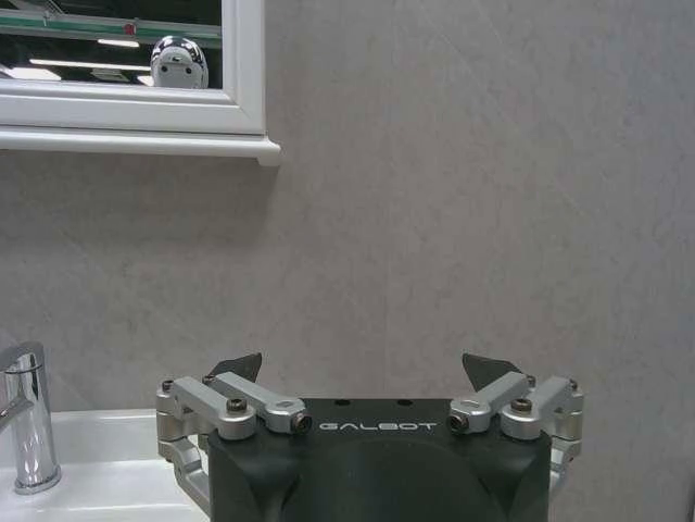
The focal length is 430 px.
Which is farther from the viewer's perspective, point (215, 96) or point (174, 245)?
point (174, 245)

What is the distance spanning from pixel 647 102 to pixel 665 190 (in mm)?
149

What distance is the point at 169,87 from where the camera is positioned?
1.706 ft

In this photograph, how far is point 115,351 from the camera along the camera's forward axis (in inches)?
24.15

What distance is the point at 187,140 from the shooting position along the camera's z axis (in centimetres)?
49.0

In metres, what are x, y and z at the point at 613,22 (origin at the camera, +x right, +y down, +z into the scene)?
(0.431, -0.380, 0.659)

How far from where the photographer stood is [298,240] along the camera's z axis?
0.63 meters

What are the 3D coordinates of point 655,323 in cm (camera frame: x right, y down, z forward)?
(55.1, 10.6, 72.8)

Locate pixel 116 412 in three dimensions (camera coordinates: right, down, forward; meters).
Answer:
(-0.331, 0.221, 0.617)

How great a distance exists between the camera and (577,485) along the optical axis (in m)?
0.74

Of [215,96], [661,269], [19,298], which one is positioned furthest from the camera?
[661,269]

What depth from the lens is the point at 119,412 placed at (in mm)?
617

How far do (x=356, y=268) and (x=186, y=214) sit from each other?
26.2 cm

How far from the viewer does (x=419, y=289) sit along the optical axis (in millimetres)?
667

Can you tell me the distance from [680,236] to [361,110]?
1.937 feet

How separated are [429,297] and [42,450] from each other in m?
0.57

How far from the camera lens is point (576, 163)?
0.68 meters

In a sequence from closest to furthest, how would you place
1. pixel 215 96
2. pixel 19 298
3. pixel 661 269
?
pixel 215 96 → pixel 19 298 → pixel 661 269

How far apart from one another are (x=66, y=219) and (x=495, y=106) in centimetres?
65.2

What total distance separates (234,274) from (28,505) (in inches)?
15.08

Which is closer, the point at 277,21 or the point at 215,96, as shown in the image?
the point at 215,96

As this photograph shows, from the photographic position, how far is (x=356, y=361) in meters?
0.67

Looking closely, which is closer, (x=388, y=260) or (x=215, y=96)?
(x=215, y=96)
